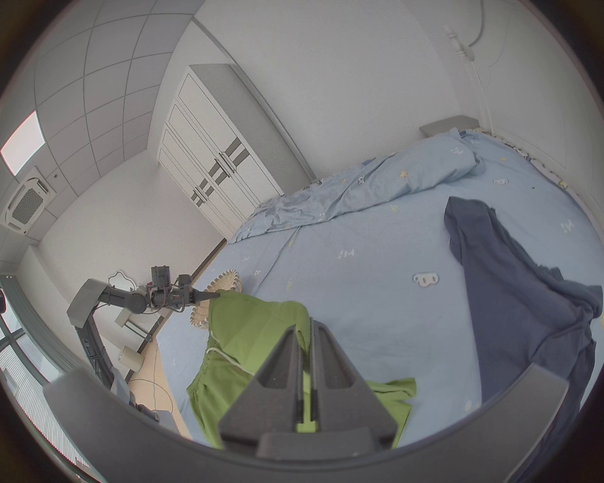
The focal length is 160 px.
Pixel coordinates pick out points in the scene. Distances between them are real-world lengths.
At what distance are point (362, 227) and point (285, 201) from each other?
668 mm

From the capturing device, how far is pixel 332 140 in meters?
1.384

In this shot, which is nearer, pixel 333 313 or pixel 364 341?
pixel 364 341

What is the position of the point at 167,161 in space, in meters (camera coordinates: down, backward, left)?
(-1.086, -1.686, 1.814)

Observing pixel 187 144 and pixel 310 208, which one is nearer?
pixel 310 208

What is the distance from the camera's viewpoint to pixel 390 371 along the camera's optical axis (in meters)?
0.197

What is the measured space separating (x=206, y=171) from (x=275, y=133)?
860mm

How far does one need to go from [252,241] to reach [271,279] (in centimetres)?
53.0

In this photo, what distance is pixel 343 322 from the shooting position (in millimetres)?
315

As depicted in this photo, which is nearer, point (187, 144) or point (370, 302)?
point (370, 302)

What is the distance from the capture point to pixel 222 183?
5.309 feet

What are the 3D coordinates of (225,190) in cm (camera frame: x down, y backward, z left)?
(-57.5, -167.7, 84.7)

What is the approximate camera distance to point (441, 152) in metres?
0.427

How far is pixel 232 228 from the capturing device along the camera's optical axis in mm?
2211

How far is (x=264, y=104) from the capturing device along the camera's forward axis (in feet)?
4.286

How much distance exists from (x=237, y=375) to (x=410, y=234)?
1.784 feet

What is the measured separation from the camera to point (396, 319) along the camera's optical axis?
0.844ft

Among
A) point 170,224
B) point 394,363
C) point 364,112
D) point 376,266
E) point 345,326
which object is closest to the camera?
point 394,363

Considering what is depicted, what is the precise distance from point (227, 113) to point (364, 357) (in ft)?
5.404

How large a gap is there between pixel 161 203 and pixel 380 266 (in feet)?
12.841

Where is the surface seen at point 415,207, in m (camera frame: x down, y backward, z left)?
(-0.108, -0.436, -0.351)

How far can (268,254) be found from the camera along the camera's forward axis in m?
0.759

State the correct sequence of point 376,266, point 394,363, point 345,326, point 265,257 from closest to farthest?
point 394,363 < point 345,326 < point 376,266 < point 265,257
